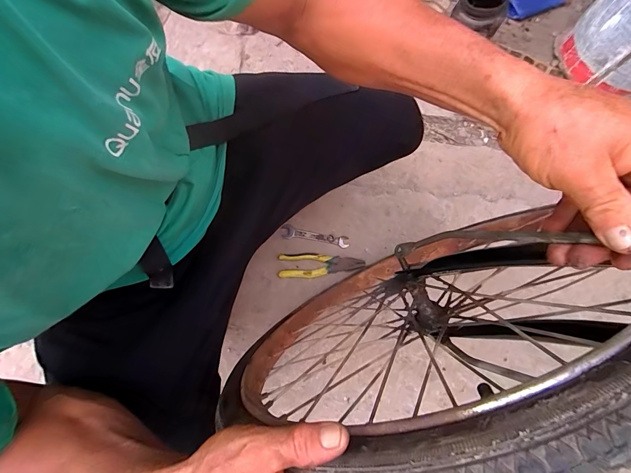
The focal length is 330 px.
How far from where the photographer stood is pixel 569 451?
162 mm

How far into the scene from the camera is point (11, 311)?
0.765 feet

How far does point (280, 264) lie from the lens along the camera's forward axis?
763 mm

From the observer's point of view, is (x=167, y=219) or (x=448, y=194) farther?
(x=448, y=194)

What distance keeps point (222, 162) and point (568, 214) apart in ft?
1.336

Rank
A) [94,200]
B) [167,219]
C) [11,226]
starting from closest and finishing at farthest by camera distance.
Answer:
[11,226] < [94,200] < [167,219]

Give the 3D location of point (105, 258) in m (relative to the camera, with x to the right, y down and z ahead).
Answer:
(-0.202, 0.021, 0.313)

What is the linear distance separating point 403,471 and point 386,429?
33 millimetres

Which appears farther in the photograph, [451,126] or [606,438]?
[451,126]

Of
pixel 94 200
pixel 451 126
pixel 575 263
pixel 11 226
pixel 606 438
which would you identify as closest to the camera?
pixel 606 438

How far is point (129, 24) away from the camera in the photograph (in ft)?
0.629

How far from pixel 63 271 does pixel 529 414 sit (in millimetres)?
341

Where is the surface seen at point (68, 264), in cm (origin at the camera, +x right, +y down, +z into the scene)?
(-20.2, 2.3, 26.8)

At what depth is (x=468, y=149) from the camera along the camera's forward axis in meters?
0.865

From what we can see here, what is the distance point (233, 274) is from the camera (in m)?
0.473

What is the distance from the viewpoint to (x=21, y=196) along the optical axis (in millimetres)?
190

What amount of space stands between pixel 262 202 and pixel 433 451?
1.240ft

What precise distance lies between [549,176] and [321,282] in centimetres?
57.7

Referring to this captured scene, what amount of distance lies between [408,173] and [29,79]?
777mm

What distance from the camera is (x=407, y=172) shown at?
2.739 ft

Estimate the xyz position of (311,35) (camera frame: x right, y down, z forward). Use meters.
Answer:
(-0.003, -0.184, 0.299)

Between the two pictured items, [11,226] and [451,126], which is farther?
[451,126]

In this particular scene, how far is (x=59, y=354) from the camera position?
15.73 inches
